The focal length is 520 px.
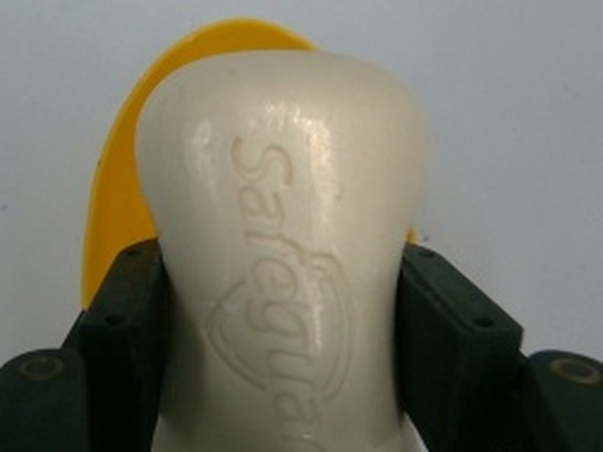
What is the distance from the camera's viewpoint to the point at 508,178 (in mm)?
194

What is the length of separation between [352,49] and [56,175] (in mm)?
110

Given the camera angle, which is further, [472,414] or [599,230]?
[599,230]

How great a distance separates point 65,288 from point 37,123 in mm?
54

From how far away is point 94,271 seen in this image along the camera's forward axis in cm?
9.7

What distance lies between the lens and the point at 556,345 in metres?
0.189

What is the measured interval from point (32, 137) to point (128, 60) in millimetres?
40

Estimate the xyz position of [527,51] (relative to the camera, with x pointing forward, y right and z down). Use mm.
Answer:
(202, 80, -63)

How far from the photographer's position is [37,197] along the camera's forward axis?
0.157 m

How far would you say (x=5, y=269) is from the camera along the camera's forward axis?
0.498 feet

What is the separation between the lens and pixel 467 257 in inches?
7.33

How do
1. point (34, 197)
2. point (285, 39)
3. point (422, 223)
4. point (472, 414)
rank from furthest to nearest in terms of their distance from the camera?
point (422, 223), point (34, 197), point (285, 39), point (472, 414)

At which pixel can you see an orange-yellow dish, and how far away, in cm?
(118, 175), 10.0 cm

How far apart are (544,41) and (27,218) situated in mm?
191

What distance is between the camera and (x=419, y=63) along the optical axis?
192mm

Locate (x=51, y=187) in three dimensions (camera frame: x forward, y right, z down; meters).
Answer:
(0.158, -0.080, -0.012)

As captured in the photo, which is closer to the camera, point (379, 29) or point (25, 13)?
point (25, 13)

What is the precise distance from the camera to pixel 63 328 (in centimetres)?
15.4
